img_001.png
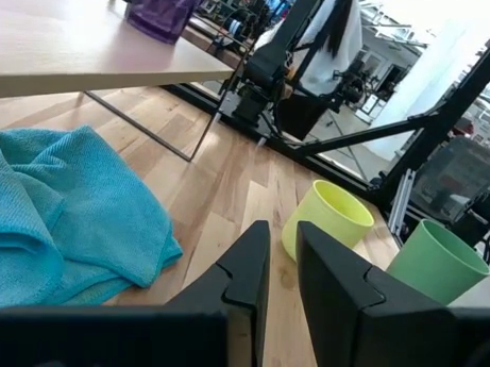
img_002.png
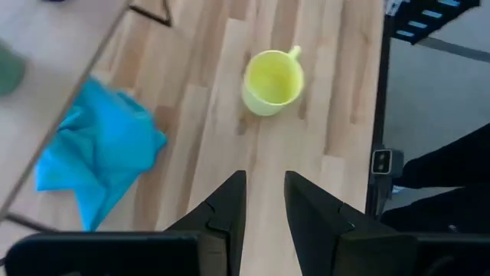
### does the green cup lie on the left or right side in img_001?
Right

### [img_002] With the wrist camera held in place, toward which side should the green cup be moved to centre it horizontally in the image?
Right

